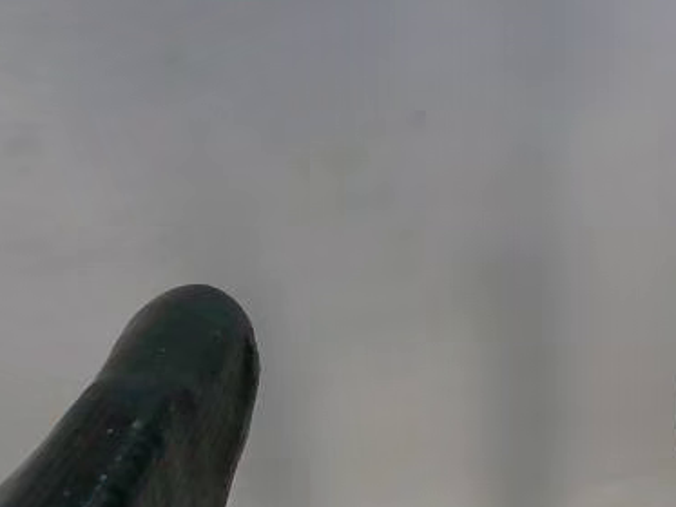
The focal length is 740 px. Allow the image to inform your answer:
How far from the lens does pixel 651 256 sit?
0.753 m

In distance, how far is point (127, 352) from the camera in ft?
0.281

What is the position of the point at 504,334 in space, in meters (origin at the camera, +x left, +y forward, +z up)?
(-0.176, 0.764, -0.085)

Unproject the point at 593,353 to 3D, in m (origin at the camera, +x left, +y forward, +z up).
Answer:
(-0.283, 0.787, -0.111)

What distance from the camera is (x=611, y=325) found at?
77.7cm

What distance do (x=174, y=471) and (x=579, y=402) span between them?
0.806 metres

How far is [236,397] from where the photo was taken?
9.3cm

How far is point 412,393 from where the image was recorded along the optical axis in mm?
776

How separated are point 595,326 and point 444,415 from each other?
19.2 centimetres

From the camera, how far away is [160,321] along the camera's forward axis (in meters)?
0.094

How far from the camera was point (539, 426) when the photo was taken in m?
0.815

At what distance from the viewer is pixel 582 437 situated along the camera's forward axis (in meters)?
0.830

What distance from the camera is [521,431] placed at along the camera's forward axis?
814 mm

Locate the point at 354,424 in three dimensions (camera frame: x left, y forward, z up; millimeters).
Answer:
(-17, 780, -183)

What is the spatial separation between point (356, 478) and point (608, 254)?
0.369 metres
